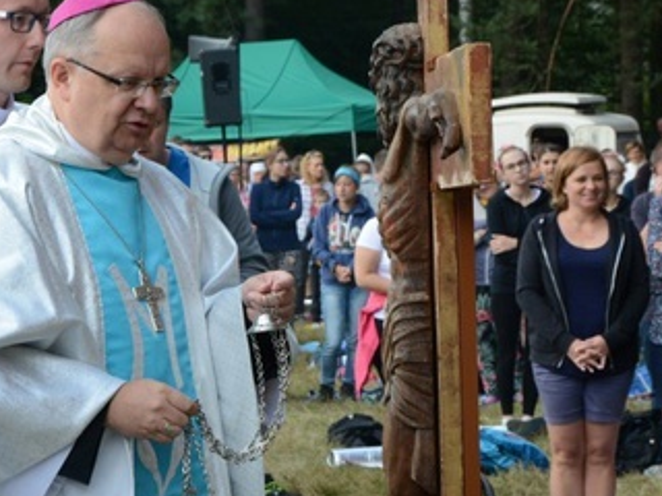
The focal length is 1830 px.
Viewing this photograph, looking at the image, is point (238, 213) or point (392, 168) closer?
point (392, 168)

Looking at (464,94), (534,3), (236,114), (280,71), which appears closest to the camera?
(464,94)

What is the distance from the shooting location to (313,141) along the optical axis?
110ft

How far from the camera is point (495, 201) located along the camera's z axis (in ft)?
39.6

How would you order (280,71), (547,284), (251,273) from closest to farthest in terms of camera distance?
(251,273) → (547,284) → (280,71)

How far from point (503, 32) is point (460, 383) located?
88.6 feet

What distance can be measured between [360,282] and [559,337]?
4.26 meters

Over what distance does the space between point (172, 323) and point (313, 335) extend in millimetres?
15166

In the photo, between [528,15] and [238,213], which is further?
[528,15]

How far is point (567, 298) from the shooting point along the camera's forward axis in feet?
25.9

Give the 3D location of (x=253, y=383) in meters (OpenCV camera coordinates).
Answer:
(-0.17, 0.30, 4.04)

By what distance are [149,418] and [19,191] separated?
599mm

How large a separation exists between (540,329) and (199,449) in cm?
413

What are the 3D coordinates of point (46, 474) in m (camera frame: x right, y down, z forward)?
(-0.57, 0.45, 3.64)

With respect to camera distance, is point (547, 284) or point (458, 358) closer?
point (458, 358)

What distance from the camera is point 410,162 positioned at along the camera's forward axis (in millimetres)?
3852

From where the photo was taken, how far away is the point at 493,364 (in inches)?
513

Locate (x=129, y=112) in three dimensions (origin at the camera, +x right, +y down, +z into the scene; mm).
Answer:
(-418, -281, 3772)

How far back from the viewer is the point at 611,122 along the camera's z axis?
87.7 ft

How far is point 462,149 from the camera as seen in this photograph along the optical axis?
3.53 metres

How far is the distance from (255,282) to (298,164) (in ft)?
61.0

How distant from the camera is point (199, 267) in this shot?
4134 mm

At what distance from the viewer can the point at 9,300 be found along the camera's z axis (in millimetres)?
3631
